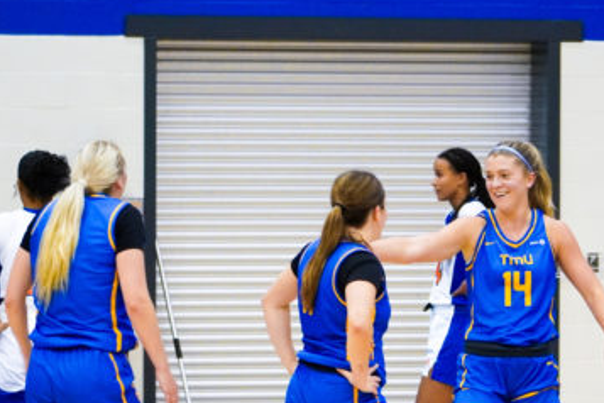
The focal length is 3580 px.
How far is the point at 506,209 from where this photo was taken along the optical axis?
1254 cm

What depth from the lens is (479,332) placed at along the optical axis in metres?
12.5

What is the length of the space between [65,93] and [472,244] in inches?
514

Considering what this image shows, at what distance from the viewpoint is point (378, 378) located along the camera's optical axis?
11.6 meters

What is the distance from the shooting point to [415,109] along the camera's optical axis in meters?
26.8

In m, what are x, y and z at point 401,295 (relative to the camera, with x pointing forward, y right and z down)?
(26.75, 0.75, 0.70)

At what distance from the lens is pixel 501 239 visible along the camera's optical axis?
41.2 feet

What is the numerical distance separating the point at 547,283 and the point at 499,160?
0.46 m

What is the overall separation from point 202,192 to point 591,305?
13.7 m

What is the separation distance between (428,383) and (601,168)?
9463 mm

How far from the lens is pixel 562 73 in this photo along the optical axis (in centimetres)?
2660

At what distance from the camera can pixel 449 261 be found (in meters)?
17.2

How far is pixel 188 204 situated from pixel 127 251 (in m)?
14.5

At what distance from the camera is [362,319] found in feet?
37.2

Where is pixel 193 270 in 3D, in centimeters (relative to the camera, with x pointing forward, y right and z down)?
(2631, -79, 50)

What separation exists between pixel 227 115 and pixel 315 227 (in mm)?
1053

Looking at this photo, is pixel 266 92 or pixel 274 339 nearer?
pixel 274 339

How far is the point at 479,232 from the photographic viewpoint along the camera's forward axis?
41.5 feet

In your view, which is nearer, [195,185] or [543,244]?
[543,244]

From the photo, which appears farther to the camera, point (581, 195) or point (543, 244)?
point (581, 195)

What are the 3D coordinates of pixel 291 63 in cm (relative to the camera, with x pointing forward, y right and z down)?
(2657, -7, -102)
